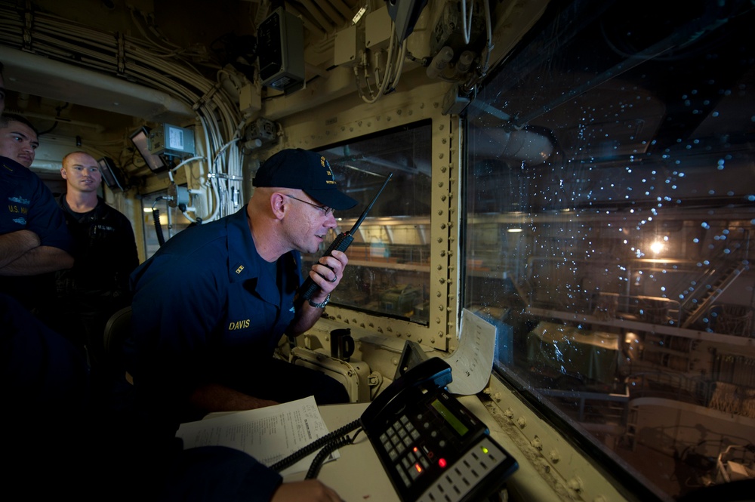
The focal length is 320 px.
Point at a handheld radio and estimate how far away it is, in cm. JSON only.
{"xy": [340, 244], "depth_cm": 83.7}
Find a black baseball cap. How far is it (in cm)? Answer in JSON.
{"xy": [303, 177], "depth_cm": 76.4}
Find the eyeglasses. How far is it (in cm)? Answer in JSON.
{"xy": [321, 207], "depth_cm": 80.4}
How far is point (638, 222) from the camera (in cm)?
47.2
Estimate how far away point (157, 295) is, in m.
0.611
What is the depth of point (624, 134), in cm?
49.7
